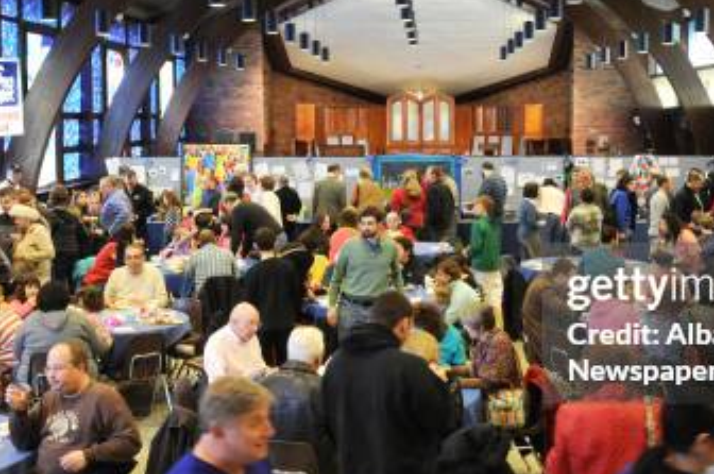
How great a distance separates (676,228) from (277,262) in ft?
11.0

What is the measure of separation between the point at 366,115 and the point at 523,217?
18563 millimetres

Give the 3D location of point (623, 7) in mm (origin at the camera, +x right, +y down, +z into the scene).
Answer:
(4932, -4244, 20389)

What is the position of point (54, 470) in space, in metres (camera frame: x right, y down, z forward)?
(-1.24, 0.96, 4.77)

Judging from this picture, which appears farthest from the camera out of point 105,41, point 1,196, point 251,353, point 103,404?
point 105,41

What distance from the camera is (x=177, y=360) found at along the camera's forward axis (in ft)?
31.2

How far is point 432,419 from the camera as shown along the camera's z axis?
3999mm

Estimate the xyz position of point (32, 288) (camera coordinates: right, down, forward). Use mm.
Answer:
(-2071, 322, 7377)

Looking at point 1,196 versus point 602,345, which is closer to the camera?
point 602,345

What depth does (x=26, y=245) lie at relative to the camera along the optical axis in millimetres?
8833

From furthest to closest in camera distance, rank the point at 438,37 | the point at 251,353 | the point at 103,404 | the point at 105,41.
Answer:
1. the point at 438,37
2. the point at 105,41
3. the point at 251,353
4. the point at 103,404

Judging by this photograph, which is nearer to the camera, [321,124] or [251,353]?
[251,353]

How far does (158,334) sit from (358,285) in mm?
1350

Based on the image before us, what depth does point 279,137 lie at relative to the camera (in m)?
28.8

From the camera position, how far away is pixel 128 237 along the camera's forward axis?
1058 cm

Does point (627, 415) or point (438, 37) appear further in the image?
point (438, 37)

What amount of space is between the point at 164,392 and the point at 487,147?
21416mm

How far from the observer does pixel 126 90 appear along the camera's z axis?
20712 millimetres

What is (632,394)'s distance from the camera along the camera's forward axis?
13.1 ft

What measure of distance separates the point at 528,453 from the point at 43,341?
109 inches

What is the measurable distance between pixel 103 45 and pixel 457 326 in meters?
17.4

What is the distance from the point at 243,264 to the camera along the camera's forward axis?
396 inches

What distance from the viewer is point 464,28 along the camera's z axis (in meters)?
26.9
